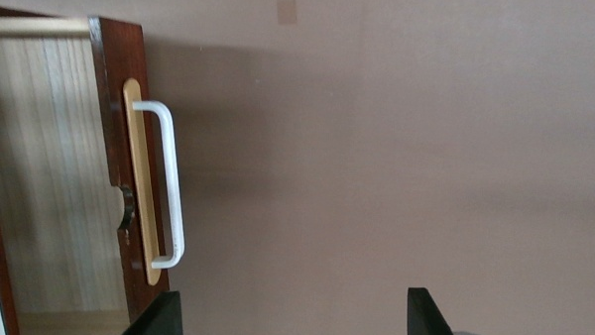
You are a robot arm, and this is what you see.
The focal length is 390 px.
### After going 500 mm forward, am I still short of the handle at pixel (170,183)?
Nope.

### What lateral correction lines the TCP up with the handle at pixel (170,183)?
Left 133 mm.

